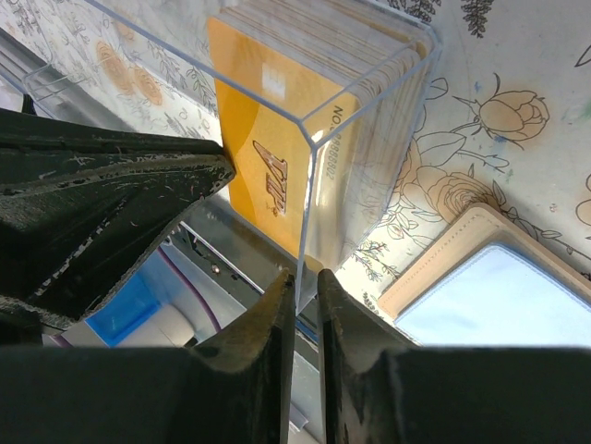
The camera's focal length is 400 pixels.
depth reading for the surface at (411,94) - 0.123 metres
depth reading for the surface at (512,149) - 0.121 metres
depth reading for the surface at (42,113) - 0.414 metres
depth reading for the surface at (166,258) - 0.500 metres
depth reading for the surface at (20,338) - 0.139 metres
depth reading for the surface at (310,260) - 0.147 metres
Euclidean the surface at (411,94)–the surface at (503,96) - 0.026 metres
